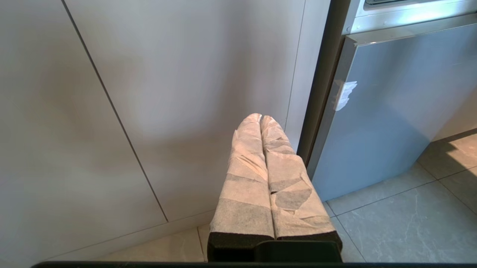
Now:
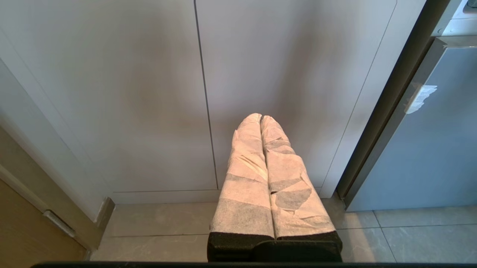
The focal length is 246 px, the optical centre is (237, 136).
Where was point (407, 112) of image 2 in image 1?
[337, 109]
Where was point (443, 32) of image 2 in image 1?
[351, 30]
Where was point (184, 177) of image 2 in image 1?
[125, 221]
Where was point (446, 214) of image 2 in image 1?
[386, 187]
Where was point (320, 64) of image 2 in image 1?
[243, 77]
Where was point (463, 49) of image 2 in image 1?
[371, 45]
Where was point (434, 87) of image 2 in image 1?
[354, 82]
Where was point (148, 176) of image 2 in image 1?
[80, 232]
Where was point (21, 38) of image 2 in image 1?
out of view
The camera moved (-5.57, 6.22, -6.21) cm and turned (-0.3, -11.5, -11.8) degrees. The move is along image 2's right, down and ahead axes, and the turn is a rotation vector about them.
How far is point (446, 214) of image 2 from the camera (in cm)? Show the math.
Match in image 1: (386, 187)
Lens distortion: small
Without the rotation = (386, 187) rotated by (0.3, 11.5, 11.8) degrees = (447, 233)
Shift in y = 233 - 214 = 19 px
Pixels from centre = 233 - 136 = 97 px
Depth = (focal length * move down - pixels from centre * move ahead) / shift = (246 * 6.22 - 97 * (-6.21)) / 19 = (1530.12 - (-602.37)) / 19 = 2132.49 / 19 = 112.2 cm
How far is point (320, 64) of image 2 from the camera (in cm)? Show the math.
Match in image 1: (243, 77)
Lens distortion: small
Without the rotation = (243, 77) rotated by (0.3, 11.5, 11.8) degrees = (306, 82)
Shift in y = 82 - 64 = 18 px
Pixels from centre = 82 - 136 = -54 px
Depth = (focal length * move down - pixels from centre * move ahead) / shift = (246 * 6.22 - (-54) * (-6.21)) / 18 = (1530.12 - 335.34) / 18 = 1194.78 / 18 = 66.4 cm
